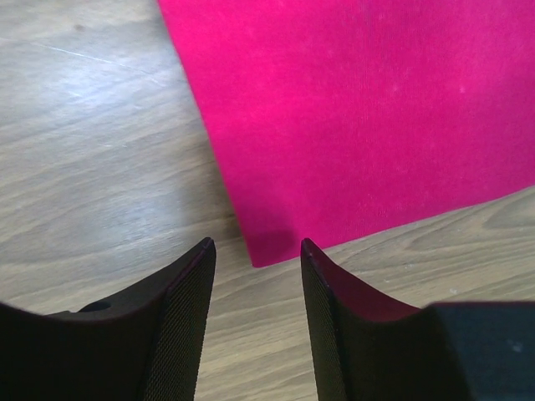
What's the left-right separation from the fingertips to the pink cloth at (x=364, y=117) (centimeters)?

It comes to 5 cm to the right.

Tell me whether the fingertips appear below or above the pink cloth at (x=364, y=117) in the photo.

In the photo, the fingertips are below the pink cloth at (x=364, y=117).

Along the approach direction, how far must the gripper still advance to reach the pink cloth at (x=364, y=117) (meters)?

Roughly 0.04 m.

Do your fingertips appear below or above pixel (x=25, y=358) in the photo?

The fingertips appear above pixel (x=25, y=358) in the photo.

